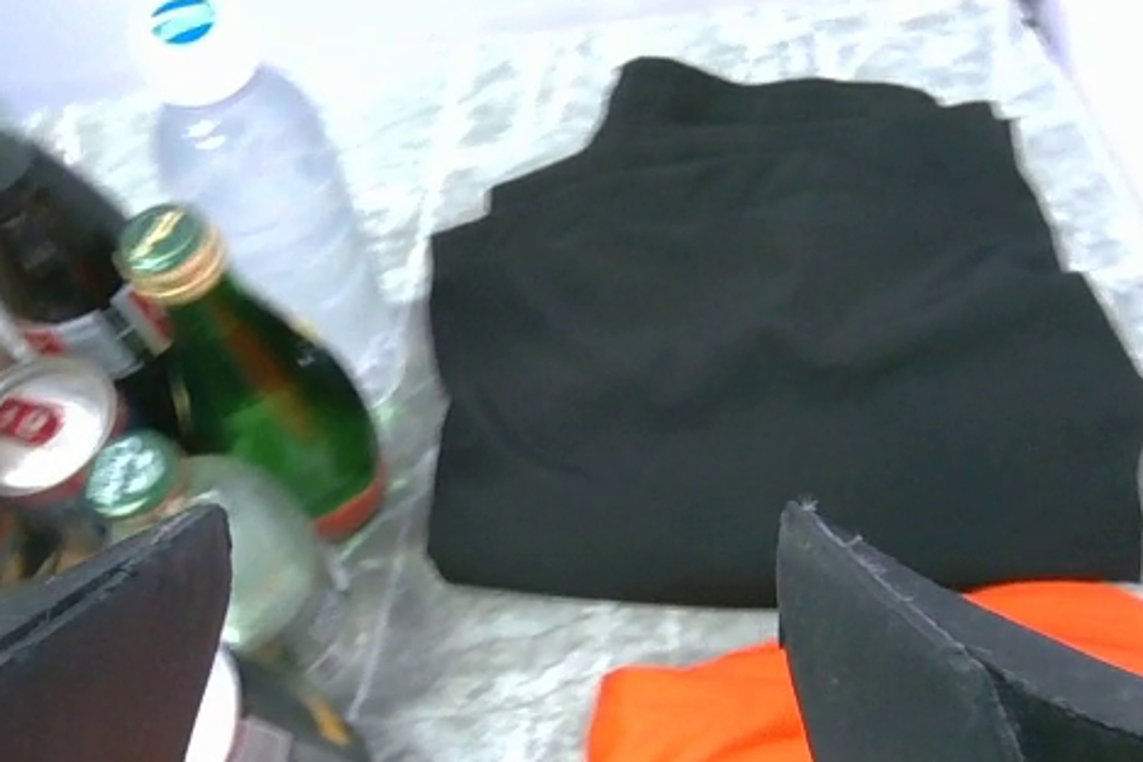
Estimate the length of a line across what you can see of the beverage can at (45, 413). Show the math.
Real span ~ 5.4 cm
Edge pixels: (28, 515), (55, 356)
Span in the image = sqrt((55 - 28)**2 + (515 - 356)**2) = 161 px
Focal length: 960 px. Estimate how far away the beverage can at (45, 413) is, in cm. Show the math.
Distance = focal length * real span / span in the image = 960 * 5.4 / 161 = 32.2 cm
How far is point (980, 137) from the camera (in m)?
0.46
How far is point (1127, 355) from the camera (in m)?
0.41
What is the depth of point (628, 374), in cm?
43.1
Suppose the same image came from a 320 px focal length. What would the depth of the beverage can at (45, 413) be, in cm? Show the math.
Distance = focal length * real span / span in the image = 320 * 5.4 / 161 = 10.7 cm
